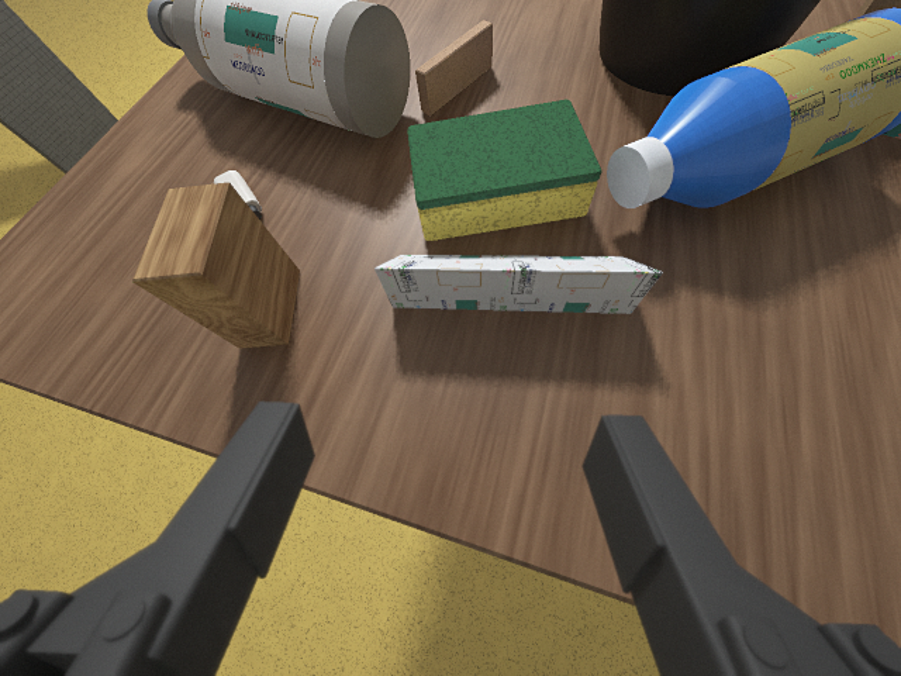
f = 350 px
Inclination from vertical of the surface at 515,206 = 1°
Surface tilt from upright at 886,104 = 25°
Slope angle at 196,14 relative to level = 41°
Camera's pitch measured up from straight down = 25°
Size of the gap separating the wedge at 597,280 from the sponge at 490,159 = 9 millimetres
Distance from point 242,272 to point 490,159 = 136 millimetres
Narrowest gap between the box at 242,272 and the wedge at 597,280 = 56 millimetres
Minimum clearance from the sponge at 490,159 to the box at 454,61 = 53 millimetres
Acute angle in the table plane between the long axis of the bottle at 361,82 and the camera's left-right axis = 29°
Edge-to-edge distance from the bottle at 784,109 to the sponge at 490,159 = 6 millimetres
